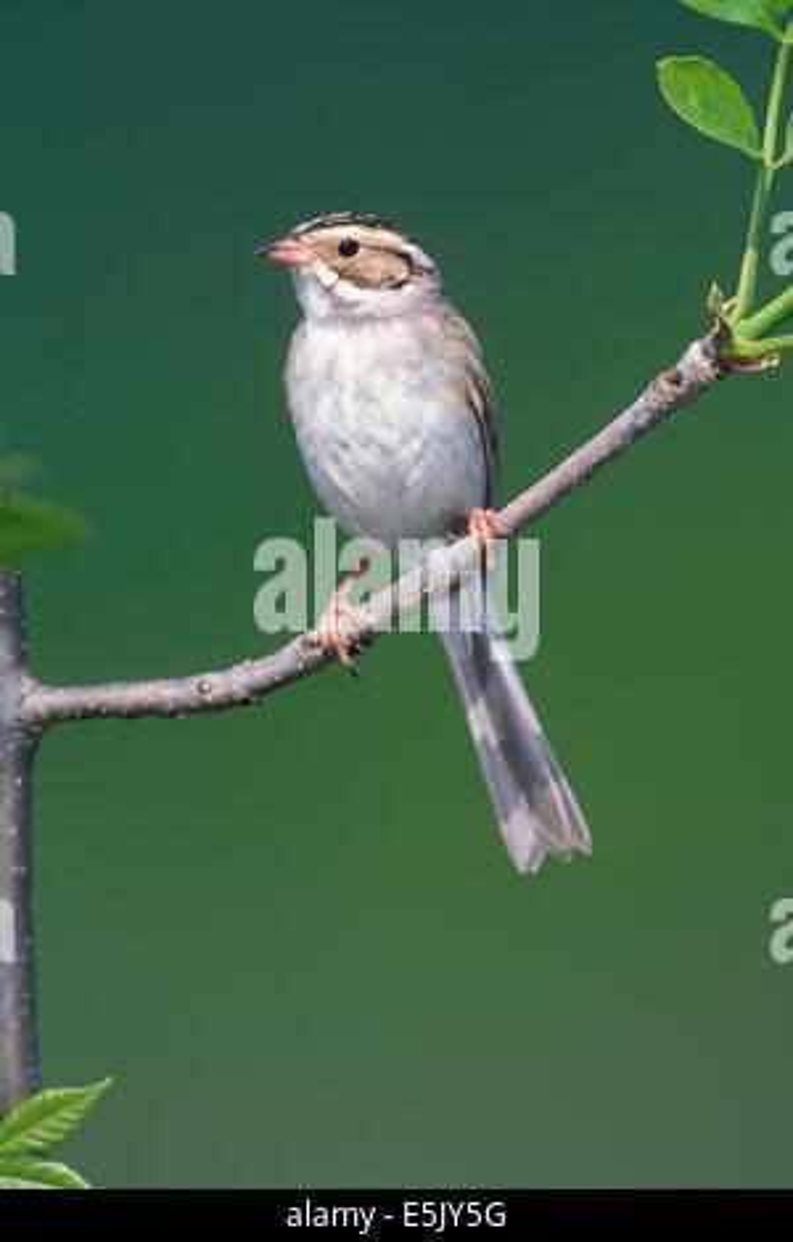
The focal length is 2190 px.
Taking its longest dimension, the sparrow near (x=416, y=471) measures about 13.0 centimetres.
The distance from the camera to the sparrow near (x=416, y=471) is 42.1 centimetres.
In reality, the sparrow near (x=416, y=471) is 3.5 centimetres wide.
